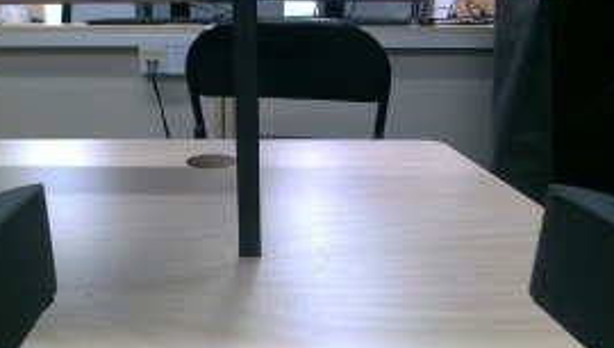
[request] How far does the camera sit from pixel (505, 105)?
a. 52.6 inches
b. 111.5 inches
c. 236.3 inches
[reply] a. 52.6 inches
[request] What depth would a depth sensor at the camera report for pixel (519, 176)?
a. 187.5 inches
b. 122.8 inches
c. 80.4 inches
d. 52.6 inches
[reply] d. 52.6 inches
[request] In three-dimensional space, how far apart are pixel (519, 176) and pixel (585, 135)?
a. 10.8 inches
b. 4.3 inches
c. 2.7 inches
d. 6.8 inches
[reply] d. 6.8 inches
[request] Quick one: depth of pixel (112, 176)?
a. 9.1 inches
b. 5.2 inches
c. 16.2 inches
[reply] c. 16.2 inches
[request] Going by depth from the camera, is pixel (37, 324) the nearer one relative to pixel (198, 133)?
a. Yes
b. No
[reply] a. Yes
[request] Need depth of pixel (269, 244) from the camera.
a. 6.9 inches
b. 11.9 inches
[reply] b. 11.9 inches
